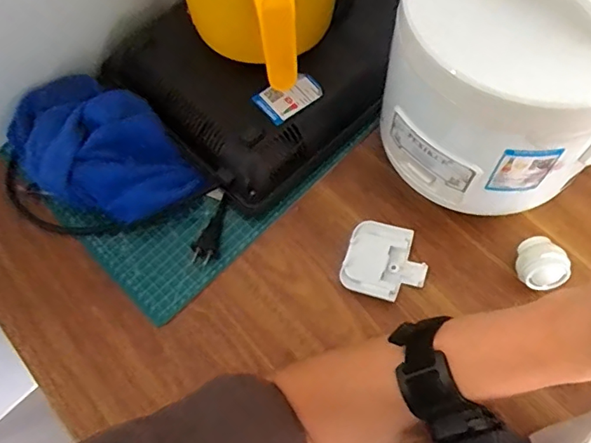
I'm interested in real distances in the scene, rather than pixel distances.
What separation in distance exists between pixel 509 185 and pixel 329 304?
196 millimetres

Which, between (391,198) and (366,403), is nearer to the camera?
(366,403)

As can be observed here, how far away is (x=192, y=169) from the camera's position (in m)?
0.535

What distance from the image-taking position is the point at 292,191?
54.5cm

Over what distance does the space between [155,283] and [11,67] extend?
0.928 ft

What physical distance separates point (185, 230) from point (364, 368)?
0.267m

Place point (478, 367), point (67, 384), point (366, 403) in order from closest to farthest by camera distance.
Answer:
point (478, 367)
point (366, 403)
point (67, 384)

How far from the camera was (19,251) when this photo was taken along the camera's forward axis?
555 millimetres

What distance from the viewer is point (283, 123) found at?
1.672ft

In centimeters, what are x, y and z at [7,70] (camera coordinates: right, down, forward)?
(-31.2, -16.4, 55.2)

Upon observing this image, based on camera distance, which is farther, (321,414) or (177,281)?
(177,281)

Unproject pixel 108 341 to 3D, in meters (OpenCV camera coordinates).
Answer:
(-0.185, 0.119, 0.504)

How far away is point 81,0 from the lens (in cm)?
50.5

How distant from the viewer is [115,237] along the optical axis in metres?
0.538

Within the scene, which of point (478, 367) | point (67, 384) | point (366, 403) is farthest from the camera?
point (67, 384)

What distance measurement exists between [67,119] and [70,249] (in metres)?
0.139

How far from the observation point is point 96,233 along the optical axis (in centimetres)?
54.5

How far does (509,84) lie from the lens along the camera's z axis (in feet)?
1.339

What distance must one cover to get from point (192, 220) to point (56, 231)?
0.525 ft

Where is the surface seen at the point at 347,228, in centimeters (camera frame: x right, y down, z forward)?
(5.4, 0.7, 52.0)

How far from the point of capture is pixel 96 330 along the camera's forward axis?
1.676ft

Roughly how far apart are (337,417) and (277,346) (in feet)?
0.463
